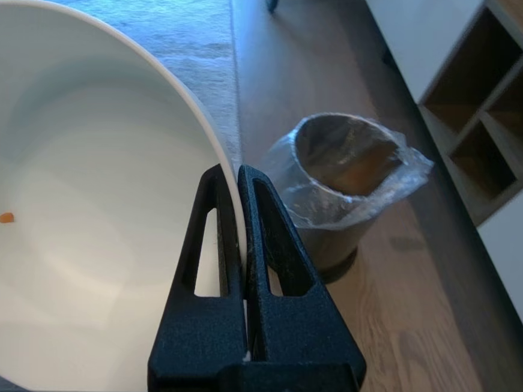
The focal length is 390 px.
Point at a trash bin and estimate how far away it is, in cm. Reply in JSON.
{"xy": [342, 166], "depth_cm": 78.1}
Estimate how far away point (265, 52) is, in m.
1.36
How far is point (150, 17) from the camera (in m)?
1.45
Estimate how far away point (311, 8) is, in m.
1.53
